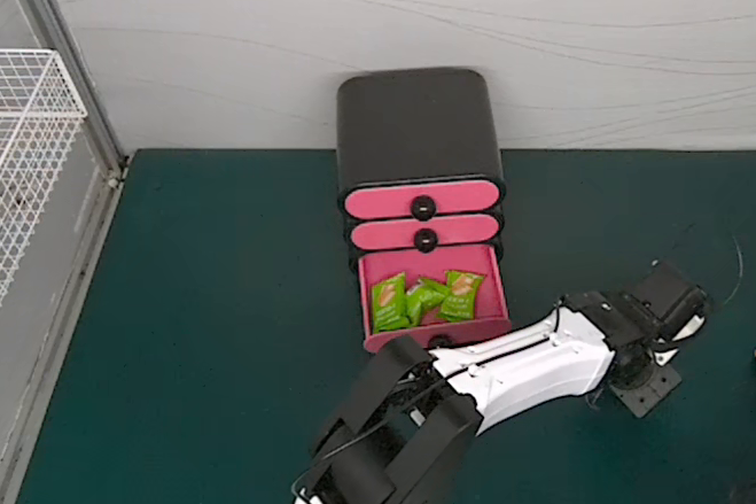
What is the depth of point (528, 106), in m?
1.227
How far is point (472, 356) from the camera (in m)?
0.638
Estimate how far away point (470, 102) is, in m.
1.097
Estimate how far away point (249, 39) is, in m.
1.103
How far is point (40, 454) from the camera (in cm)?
94.3
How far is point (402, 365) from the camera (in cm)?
60.5
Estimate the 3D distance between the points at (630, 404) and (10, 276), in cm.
60.6
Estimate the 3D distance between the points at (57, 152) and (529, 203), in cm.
59.0
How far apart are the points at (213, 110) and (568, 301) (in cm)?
70.2
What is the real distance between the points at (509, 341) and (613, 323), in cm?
12.2
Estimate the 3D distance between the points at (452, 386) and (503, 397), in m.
0.049
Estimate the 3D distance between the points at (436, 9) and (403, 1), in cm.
4.5
